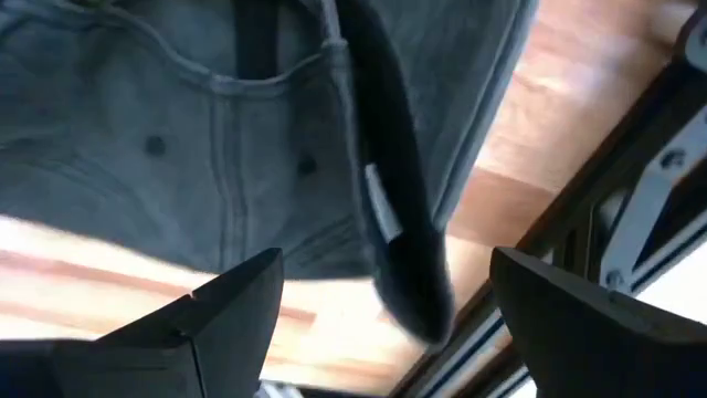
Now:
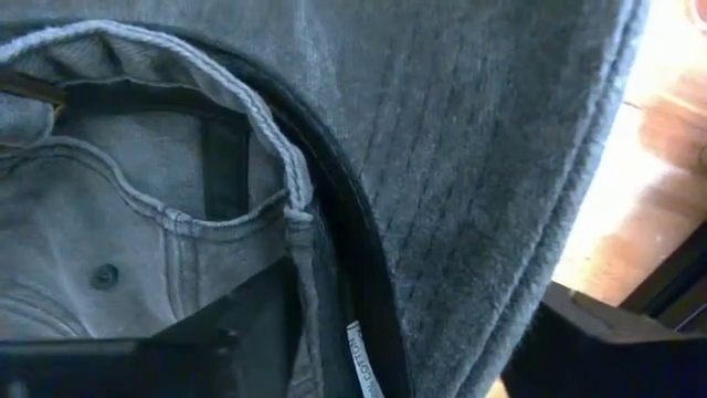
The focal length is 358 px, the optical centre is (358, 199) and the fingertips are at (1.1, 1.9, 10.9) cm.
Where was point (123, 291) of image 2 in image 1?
[167, 161]
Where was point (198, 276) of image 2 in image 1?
[239, 137]
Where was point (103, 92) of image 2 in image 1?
out of view
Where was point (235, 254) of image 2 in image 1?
[272, 113]
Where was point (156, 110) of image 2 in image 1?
out of view
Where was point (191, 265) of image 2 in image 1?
[234, 126]
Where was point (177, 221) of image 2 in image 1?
[222, 83]
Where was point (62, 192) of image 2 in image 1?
[118, 65]
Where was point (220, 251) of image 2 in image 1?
[259, 110]
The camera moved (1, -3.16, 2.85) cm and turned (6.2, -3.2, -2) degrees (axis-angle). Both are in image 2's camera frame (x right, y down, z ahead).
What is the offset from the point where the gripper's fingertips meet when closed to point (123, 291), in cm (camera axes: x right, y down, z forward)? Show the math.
In image 1: (167, 161)
Lens distortion: small
Corrected for the turn = (167, 161) rotated by (-6.2, 3.2, 2) degrees = (194, 194)
Disparity in y = 194 − 291 = -97 px
Pixels from centre = 194 − 199 = -5 px
Depth = (focal length × move down − pixels from centre × move ahead) ÷ disparity = (358 × (-3.16) − (-5) × 2.85) ÷ (-97) = (-1131.28 − (-14.25)) ÷ (-97) = -1117.03 ÷ (-97) = 11.5 cm
Right of the camera = (x − centre x) × depth ÷ focal length = (123 − 358) × 11.5 ÷ 358 = -7.5 cm
Down from the camera = (y − centre y) × depth ÷ focal length = (291 − 199) × 11.5 ÷ 358 = 3.0 cm
From the fingertips = (right, down, depth) − fingertips = (-7.5, 3.0, 11.5) − (1.1, 1.9, 10.9) = (-8.6, 1.1, 0.6) cm
Between the fingers? no
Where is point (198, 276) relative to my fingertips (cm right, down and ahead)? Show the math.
In image 1: (239, 137)
Lens distortion: small
Corrected for the turn = (239, 137) rotated by (-6.2, 3.2, 2) degrees = (264, 173)
Disparity in y = 173 − 276 = -103 px
Pixels from centre = 173 − 199 = -26 px
Depth = (focal length × move down − pixels from centre × move ahead) ÷ disparity = (358 × (-3.16) − (-26) × 2.85) ÷ (-103) = (-1131.28 − (-74.1)) ÷ (-103) = -1057.18 ÷ (-103) = 10.3 cm
Right of the camera = (x − centre x) × depth ÷ focal length = (198 − 358) × 10.3 ÷ 358 = -4.6 cm
Down from the camera = (y − centre y) × depth ÷ focal length = (276 − 199) × 10.3 ÷ 358 = 2.2 cm
From the fingertips = (right, down, depth) − fingertips = (-4.6, 2.2, 10.3) − (1.1, 1.9, 10.9) = (-5.7, 0.3, -0.6) cm
Between the fingers? no
